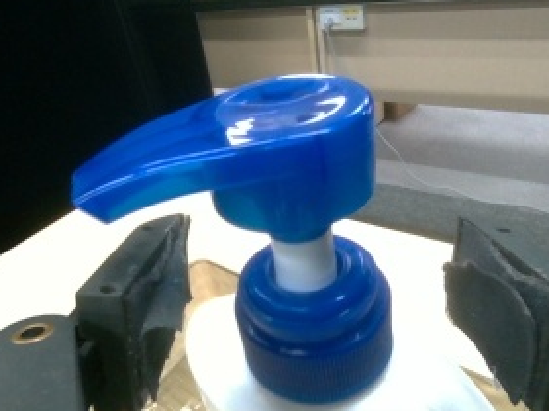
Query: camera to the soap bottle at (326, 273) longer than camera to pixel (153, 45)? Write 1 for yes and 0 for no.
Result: 0
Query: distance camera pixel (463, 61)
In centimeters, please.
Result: 133.3 centimeters
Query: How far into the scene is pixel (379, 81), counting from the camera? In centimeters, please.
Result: 153.1 centimeters
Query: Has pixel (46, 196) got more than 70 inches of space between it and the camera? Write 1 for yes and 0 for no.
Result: 0
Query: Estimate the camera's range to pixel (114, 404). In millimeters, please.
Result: 74 millimeters
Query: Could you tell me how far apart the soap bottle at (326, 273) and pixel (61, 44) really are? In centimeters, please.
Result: 142.7 centimeters
